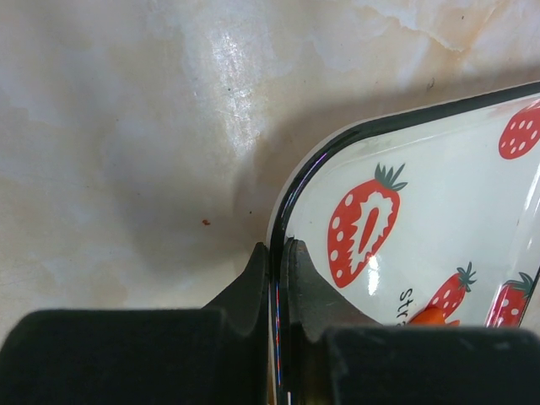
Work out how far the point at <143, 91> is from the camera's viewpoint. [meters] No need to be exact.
0.11 m
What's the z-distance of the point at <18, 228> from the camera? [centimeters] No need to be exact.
11 cm
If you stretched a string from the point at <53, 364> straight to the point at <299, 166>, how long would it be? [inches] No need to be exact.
5 in
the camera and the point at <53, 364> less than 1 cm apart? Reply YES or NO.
NO
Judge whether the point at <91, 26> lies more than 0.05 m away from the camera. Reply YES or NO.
YES
